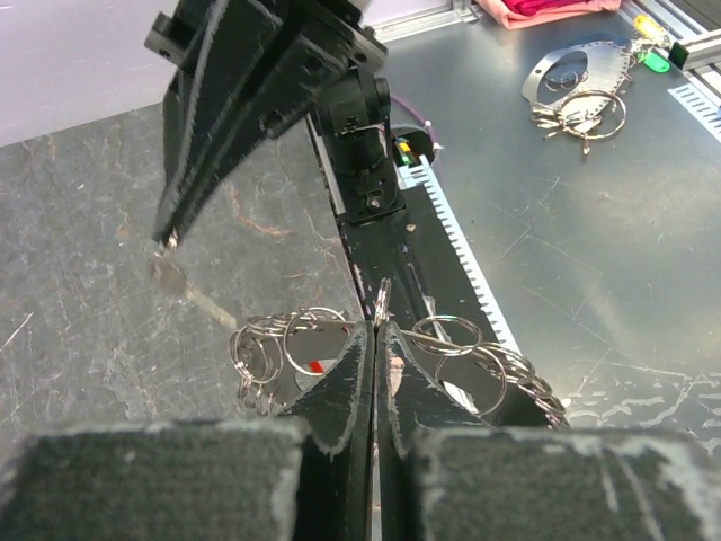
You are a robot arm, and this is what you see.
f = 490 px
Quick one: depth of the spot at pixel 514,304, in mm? 484 millimeters
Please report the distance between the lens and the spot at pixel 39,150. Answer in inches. 29.8 inches
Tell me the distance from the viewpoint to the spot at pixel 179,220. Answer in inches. 8.9 inches
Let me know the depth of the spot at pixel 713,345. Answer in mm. 428 millimeters
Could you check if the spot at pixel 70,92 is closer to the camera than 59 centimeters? nope
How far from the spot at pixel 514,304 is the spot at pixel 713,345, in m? 0.181 meters
